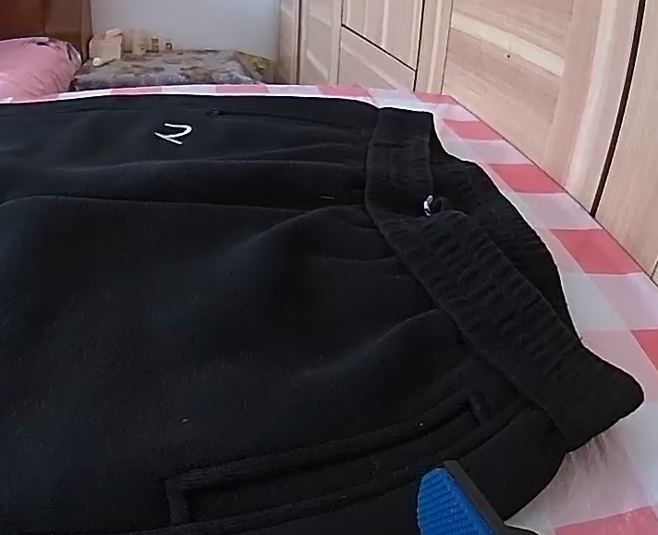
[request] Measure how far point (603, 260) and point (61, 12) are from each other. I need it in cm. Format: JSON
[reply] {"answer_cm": 168.2}
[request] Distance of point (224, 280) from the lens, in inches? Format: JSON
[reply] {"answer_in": 10.5}
